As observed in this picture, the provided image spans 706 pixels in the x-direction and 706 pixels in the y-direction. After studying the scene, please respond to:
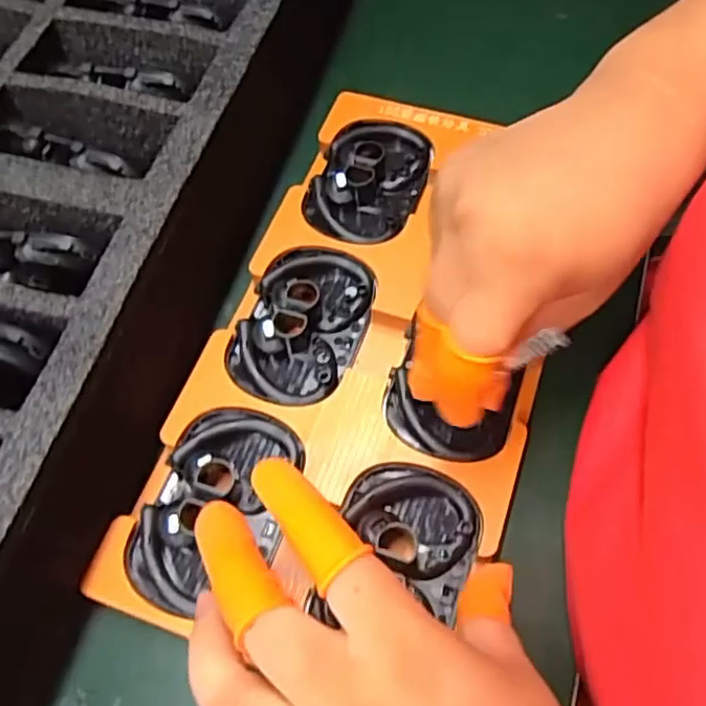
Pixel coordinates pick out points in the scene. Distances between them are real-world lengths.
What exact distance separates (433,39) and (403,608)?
412 millimetres

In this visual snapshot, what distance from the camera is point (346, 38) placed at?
483 millimetres

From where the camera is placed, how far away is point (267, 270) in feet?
1.12

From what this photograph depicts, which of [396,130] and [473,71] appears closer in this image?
[396,130]

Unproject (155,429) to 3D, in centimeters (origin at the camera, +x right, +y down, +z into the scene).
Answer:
(-8.9, 3.5, 29.9)

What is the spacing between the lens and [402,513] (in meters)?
0.29

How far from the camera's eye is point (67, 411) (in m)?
0.23

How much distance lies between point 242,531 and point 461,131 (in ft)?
0.86

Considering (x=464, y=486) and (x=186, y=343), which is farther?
(x=186, y=343)

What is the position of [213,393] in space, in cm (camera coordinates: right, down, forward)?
(-6.5, 1.9, 30.6)

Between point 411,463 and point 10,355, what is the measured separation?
169mm

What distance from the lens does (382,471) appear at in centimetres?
28.9

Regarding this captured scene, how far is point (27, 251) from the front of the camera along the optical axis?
274mm

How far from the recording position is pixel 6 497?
21.8 centimetres

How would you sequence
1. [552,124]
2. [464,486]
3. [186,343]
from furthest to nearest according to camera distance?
[186,343] → [464,486] → [552,124]

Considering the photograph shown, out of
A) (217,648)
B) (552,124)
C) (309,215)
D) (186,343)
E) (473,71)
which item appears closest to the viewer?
(217,648)

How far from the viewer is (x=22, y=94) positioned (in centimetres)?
31.8

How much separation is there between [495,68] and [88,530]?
0.40 metres

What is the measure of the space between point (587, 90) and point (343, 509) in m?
0.19

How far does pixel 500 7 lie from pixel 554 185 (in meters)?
0.32

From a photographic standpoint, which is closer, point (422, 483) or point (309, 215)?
point (422, 483)

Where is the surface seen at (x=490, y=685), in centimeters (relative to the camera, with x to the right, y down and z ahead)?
(4.1, 9.9, 19.6)

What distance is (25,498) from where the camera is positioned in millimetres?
220
